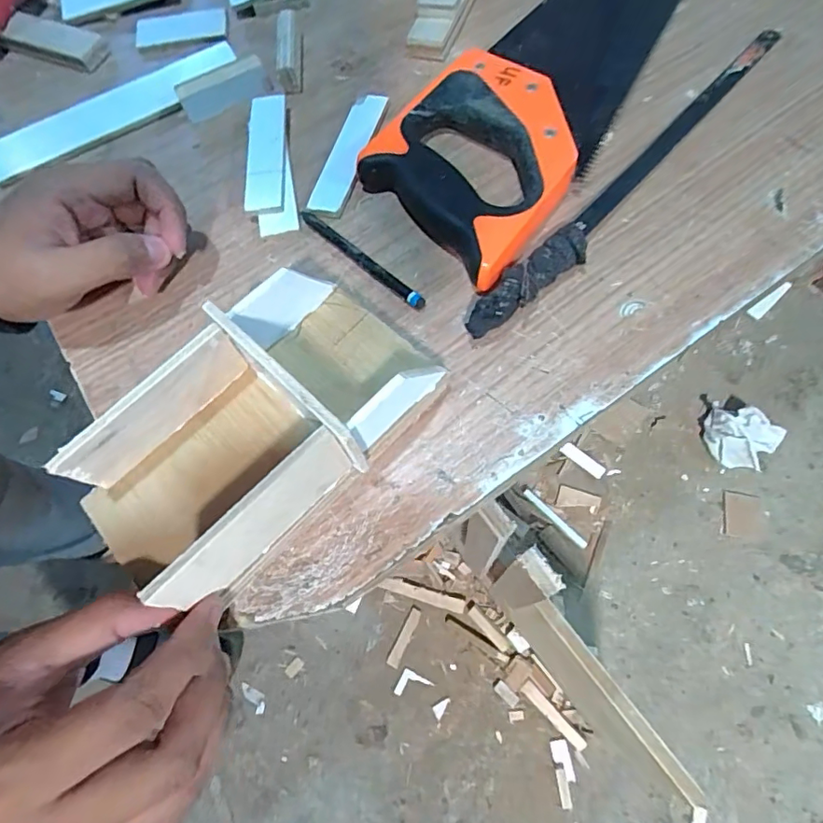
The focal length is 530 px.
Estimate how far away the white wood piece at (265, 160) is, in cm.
34.3
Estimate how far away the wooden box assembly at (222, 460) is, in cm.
23.3
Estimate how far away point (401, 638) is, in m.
0.913
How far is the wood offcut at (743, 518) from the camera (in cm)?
96.3
